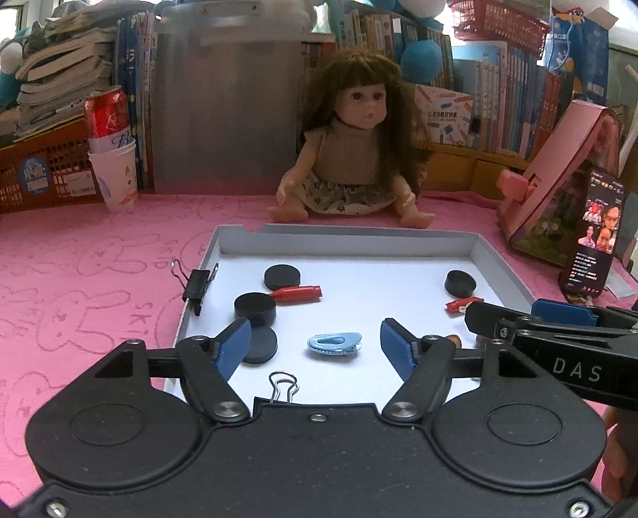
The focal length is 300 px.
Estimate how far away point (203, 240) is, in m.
0.32
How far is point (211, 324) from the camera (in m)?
0.22
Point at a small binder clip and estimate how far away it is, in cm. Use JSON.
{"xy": [195, 286], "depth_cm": 20.9}
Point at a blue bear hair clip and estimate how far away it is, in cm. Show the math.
Pixel: (337, 344)
Opposite edges: (308, 345), (360, 343)
Size in the image = √((360 − 308)² + (345 − 343)²) = 52 px
Physical size ≈ 3.8 cm
Distance = focal length × physical size / size in the image = 300 × 3.8 / 52 = 21.9 cm
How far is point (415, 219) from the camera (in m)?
0.38
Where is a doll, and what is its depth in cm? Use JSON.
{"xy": [355, 164], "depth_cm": 38.2}
